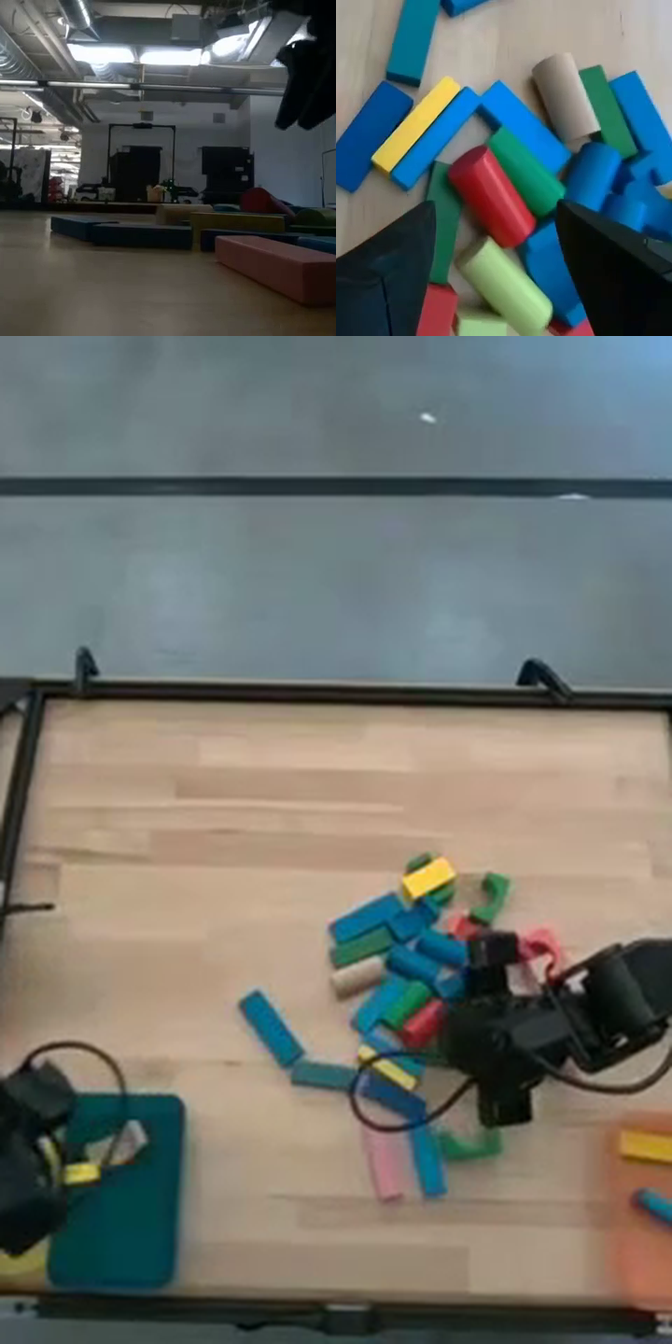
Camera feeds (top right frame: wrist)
How far are the gripper fingertips from the light green cylinder at (505, 286)? Tell me briefly.

Around 8.8 centimeters to the light green cylinder at (505, 286).

Relative to where the hand is now, is the yellow bar at (416, 125) left or right? Tell me briefly.

Left, as far as I can tell.

Ignoring left-right and up-down, how far ahead of the fingers along the gripper's pointing direction is the yellow bar at (416, 125)? Tell me briefly.

Looks like 9.0 centimeters.

